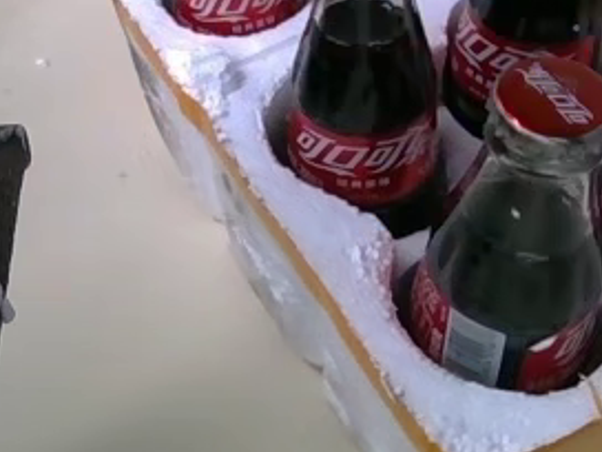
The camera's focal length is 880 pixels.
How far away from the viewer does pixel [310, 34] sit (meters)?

approximately 0.266 m

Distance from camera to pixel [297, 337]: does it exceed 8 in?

yep

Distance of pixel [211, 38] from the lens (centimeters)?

approximately 32.8 cm

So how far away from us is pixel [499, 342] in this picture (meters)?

approximately 0.245 m

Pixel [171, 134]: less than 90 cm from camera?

yep

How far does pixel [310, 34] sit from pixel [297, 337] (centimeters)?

approximately 12.4 cm

